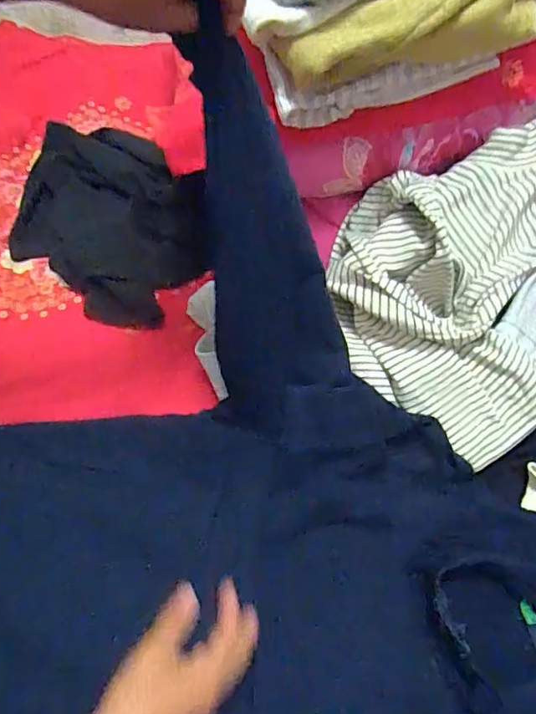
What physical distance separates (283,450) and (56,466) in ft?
0.867

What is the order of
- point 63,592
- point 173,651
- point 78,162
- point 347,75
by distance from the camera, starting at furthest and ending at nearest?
1. point 78,162
2. point 63,592
3. point 347,75
4. point 173,651

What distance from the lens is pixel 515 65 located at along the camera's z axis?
519mm

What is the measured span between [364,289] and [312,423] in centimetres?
15.5

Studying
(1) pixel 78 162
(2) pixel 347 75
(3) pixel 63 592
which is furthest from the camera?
(1) pixel 78 162

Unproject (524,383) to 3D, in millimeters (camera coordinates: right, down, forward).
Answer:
(288, 30, 557)

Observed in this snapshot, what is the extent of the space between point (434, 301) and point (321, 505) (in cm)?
26.1

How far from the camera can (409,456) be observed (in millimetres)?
553

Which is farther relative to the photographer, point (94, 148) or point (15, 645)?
point (94, 148)

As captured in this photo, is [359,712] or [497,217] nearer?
[359,712]

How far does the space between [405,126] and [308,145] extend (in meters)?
0.108

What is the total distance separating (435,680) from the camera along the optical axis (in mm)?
491

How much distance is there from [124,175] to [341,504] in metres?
0.541

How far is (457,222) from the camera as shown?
21.62 inches

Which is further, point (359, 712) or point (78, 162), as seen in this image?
point (78, 162)

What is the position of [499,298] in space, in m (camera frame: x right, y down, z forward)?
(0.257, -0.064, 0.551)

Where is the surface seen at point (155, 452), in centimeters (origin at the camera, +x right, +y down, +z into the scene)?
(-13.0, 11.1, 59.3)

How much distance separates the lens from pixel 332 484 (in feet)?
1.835

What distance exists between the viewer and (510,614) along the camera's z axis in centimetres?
51.6

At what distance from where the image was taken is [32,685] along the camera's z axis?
19.37 inches

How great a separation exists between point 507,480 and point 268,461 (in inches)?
10.68

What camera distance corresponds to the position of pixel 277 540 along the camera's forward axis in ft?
1.822

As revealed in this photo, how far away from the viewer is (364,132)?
1.760ft
